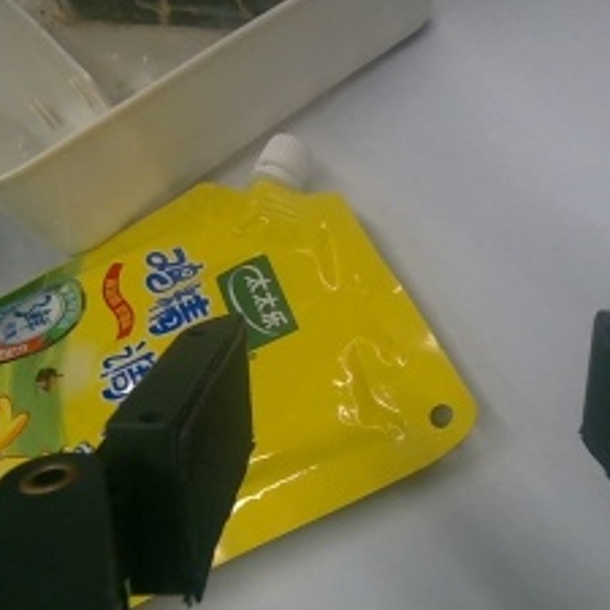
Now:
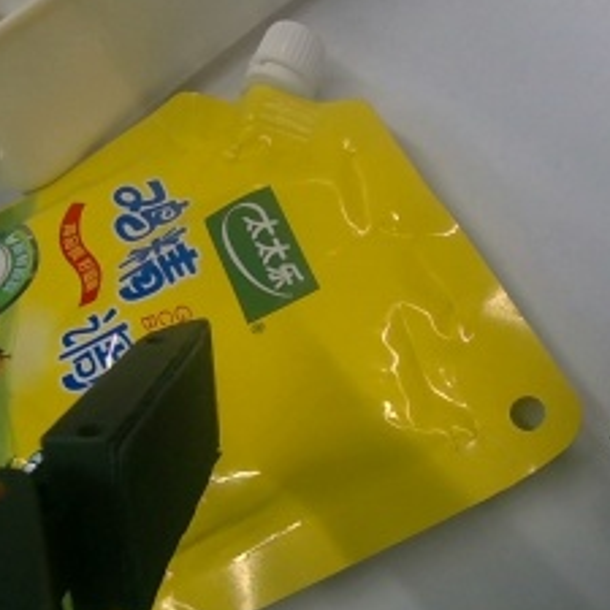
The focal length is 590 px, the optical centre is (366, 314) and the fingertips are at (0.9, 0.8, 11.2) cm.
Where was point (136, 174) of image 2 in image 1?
[164, 243]
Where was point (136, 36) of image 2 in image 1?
[171, 141]
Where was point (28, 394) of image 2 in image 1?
[76, 402]
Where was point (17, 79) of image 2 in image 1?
[82, 171]
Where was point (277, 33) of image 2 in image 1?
[276, 143]
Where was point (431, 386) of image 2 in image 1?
[374, 396]
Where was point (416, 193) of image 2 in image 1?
[372, 262]
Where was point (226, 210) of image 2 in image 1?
[232, 270]
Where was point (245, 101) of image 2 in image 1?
[250, 191]
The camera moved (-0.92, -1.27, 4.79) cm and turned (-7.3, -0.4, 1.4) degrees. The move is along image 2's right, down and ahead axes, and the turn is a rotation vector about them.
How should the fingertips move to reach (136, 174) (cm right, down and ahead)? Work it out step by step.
Same point in image 1: (164, 243)
Lens distortion: small
With the camera's turn undone = (164, 243) rotated by (7.3, 0.4, -1.4) degrees = (161, 170)
Shift in x = 161 - 136 = 25 px
Pixels from centre = 161 - 366 = -205 px
Depth = (focal length * move right - pixels from centre * move ahead) / shift = (590 * (-0.92) - (-205) * 4.79) / 25 = (-542.8 - (-981.95)) / 25 = 439.15 / 25 = 17.6 cm
Right of the camera = (x - centre x) * depth / focal length = (136 - 366) * 17.6 / 590 = -6.9 cm
Down from the camera = (y - centre y) * depth / focal length = (174 - 314) * 17.6 / 590 = -4.2 cm
From the fingertips = (right, down, depth) - fingertips = (-6.9, -4.2, 17.6) - (0.9, 0.8, 11.2) = (-7.8, -5.0, 6.4) cm
Is that point where the fingertips would close? no
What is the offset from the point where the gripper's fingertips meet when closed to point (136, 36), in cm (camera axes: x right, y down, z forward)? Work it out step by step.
Same point in image 1: (171, 141)
Lens distortion: small
With the camera's turn undone = (171, 141) rotated by (7.3, 0.4, -1.4) degrees = (161, 61)
Shift in x = 161 - 136 = 25 px
Pixels from centre = 161 - 366 = -205 px
Depth = (focal length * move right - pixels from centre * move ahead) / shift = (590 * (-0.92) - (-205) * 4.79) / 25 = (-542.8 - (-981.95)) / 25 = 439.15 / 25 = 17.6 cm
Right of the camera = (x - centre x) * depth / focal length = (136 - 366) * 17.6 / 590 = -6.9 cm
Down from the camera = (y - centre y) * depth / focal length = (36 - 314) * 17.6 / 590 = -8.3 cm
From the fingertips = (right, down, depth) - fingertips = (-6.9, -8.3, 17.6) - (0.9, 0.8, 11.2) = (-7.8, -9.1, 6.4) cm
Is that point where the fingertips would close? no
